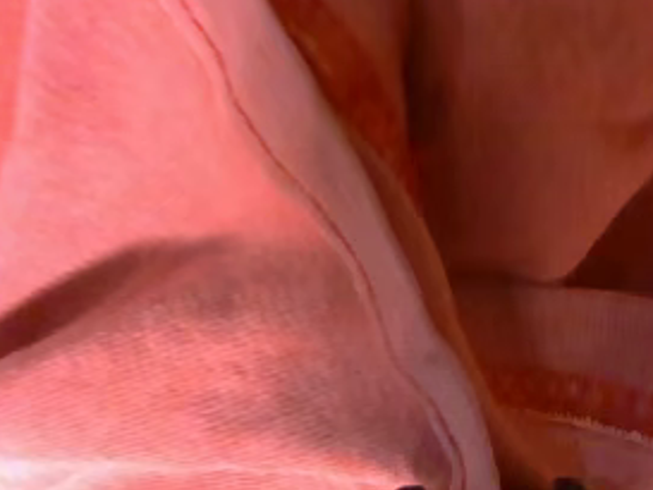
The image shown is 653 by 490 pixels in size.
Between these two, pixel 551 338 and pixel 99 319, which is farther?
pixel 99 319

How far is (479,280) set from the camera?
10.4 cm

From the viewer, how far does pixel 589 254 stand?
0.330ft

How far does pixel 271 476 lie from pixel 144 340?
30 millimetres

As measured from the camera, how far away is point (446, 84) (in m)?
0.098

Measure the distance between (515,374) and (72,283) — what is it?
69 mm

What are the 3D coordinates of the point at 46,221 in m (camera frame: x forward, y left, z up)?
(0.126, 0.040, 0.003)

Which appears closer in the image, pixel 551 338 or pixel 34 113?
pixel 551 338

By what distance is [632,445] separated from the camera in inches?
3.74

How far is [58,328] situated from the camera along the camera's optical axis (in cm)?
12.8

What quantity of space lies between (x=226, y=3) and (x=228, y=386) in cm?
5.1

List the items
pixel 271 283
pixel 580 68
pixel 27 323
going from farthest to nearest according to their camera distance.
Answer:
pixel 27 323, pixel 271 283, pixel 580 68

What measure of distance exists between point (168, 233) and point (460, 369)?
0.158 ft

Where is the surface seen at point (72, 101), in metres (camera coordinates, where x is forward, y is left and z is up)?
(0.118, 0.034, 0.020)

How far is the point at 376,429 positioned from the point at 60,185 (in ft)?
0.191

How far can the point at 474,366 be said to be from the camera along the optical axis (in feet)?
0.325

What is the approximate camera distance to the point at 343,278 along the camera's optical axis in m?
0.107

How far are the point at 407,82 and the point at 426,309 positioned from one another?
1.18 inches

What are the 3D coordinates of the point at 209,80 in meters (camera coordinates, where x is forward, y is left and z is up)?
(0.108, 0.015, 0.022)

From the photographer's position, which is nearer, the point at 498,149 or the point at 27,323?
the point at 498,149

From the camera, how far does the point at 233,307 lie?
0.112 meters

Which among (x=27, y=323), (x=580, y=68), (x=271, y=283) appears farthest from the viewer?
(x=27, y=323)

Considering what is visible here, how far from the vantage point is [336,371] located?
11.0 centimetres
